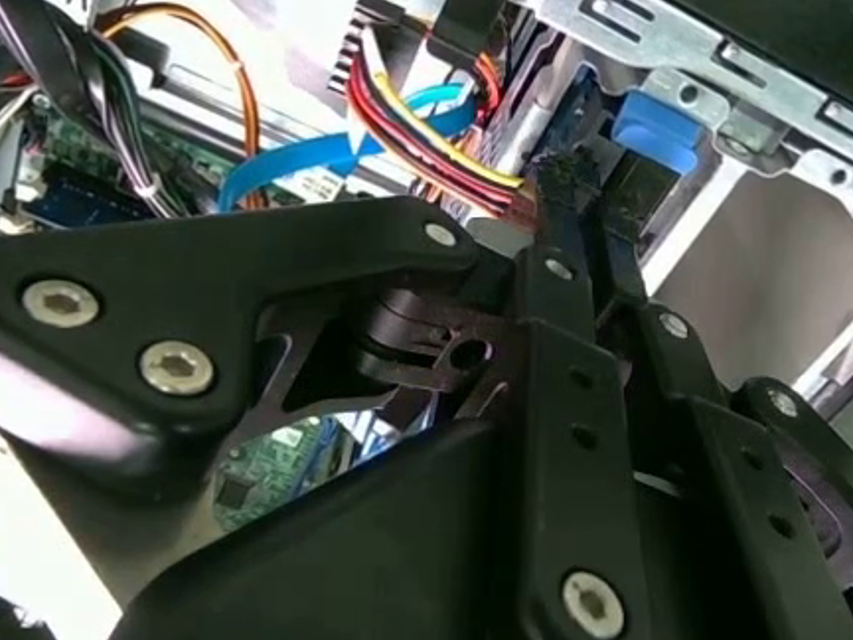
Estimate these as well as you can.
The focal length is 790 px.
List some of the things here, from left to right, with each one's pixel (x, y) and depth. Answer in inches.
- green circuit board: [66, 141]; 11.9 in
- orange wire: [123, 20]; 10.5 in
- green circuit board: [257, 477]; 15.9 in
- red and yellow wires: [409, 139]; 6.2 in
- blue plastic latch: [644, 125]; 5.7 in

